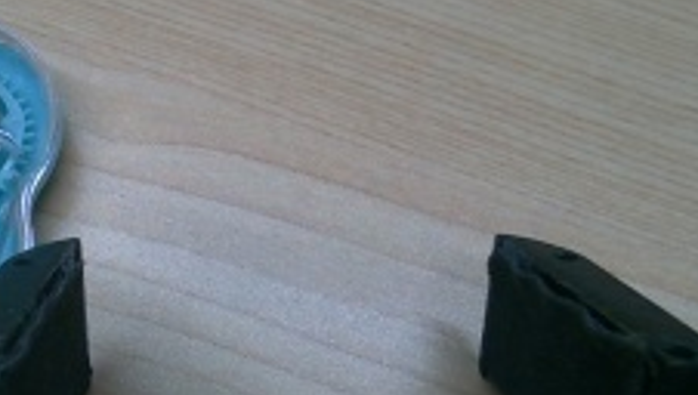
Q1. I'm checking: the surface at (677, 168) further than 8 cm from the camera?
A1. Yes.

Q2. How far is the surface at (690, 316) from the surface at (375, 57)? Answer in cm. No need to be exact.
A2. Around 8 cm, point to point.

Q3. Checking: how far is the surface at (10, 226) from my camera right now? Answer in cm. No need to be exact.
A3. 10 cm.

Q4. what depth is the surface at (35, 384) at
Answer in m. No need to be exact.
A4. Its depth is about 0.07 m.

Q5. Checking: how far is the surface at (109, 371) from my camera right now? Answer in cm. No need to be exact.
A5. Depth: 10 cm.

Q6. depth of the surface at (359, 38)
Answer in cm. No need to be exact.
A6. Somewhere near 15 cm.

